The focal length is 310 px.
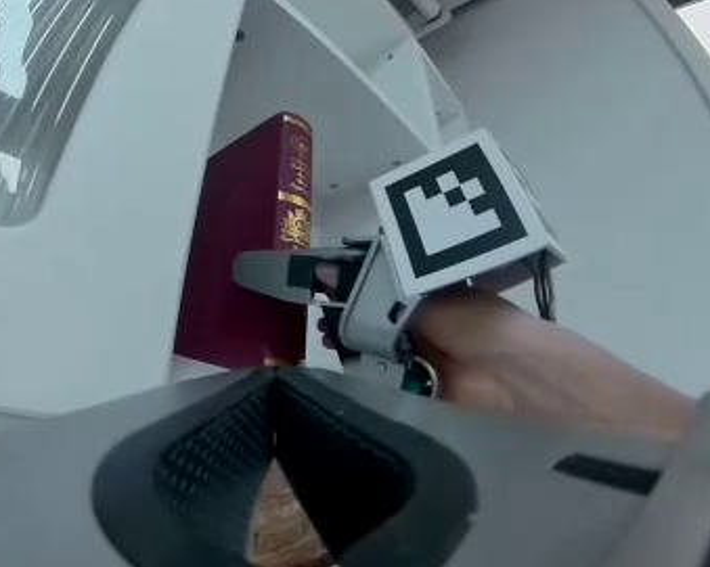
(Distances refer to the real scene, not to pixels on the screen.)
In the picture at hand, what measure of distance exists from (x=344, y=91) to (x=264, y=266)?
0.251 meters

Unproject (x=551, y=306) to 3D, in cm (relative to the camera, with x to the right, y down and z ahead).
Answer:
(10.5, 1.5, 16.7)

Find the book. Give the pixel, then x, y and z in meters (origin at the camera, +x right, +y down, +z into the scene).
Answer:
(262,235), at (-0.071, -0.036, 0.236)

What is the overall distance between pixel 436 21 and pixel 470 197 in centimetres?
138.4

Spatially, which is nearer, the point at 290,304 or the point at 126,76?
the point at 126,76

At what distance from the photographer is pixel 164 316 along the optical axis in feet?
0.352

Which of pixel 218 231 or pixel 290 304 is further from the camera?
pixel 218 231

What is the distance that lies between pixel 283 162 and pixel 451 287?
0.537 ft

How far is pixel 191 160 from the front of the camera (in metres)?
0.118

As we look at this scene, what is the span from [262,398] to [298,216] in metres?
0.170

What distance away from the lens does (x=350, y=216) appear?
0.570 metres

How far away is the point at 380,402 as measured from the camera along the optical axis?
92mm

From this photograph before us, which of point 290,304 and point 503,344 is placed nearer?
point 503,344

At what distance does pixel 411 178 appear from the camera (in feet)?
0.503

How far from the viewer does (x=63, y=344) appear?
7.7 centimetres

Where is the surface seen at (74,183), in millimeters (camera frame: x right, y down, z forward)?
(-97, -32, 79)

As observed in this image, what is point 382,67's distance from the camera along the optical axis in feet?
1.897

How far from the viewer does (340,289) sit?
7.20 inches
